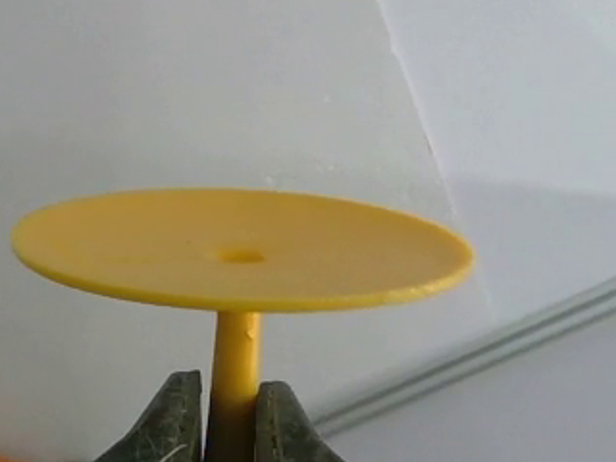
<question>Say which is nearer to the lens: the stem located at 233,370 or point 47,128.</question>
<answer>The stem located at 233,370.</answer>
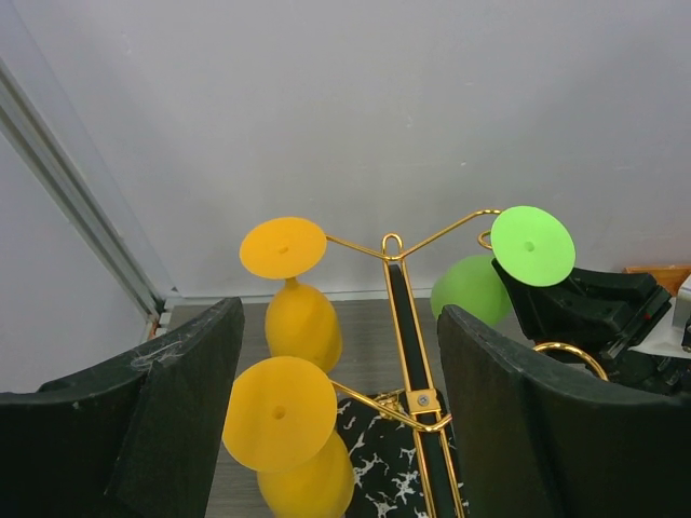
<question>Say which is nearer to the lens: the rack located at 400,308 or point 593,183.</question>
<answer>The rack located at 400,308.</answer>
